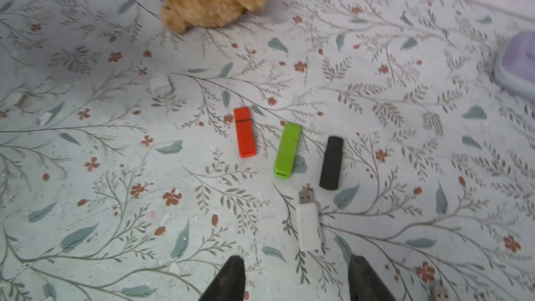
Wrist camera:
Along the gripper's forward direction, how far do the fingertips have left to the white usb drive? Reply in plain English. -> 9.3 centimetres in the pointing direction.
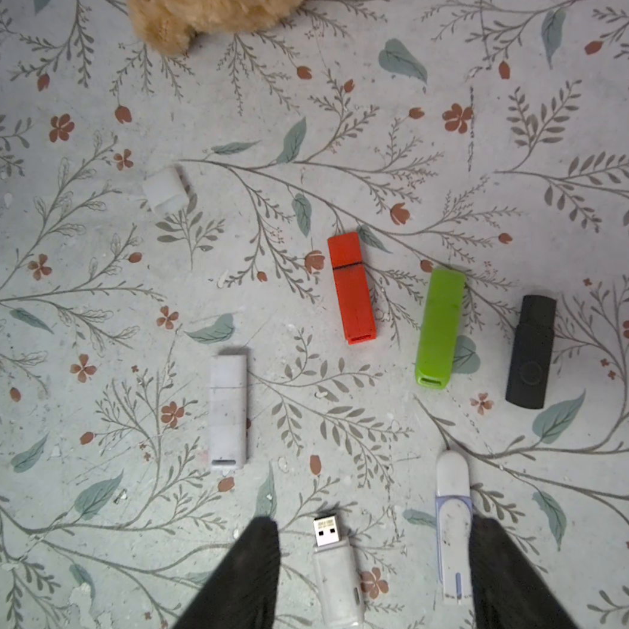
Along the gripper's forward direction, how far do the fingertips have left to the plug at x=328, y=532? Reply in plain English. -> 7.5 centimetres in the pointing direction.
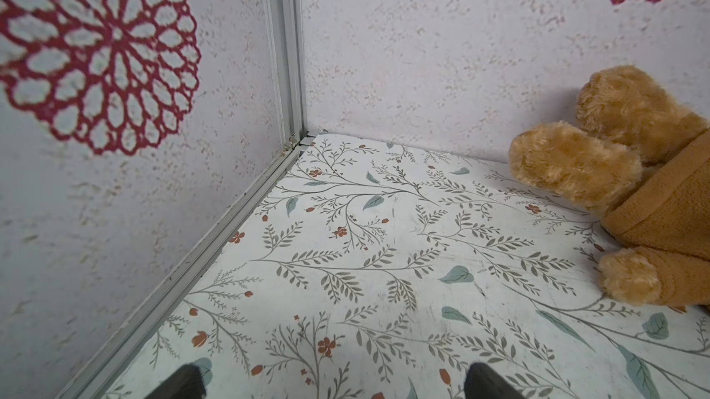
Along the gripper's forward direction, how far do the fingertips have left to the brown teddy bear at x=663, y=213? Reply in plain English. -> 14.8 centimetres in the pointing direction.
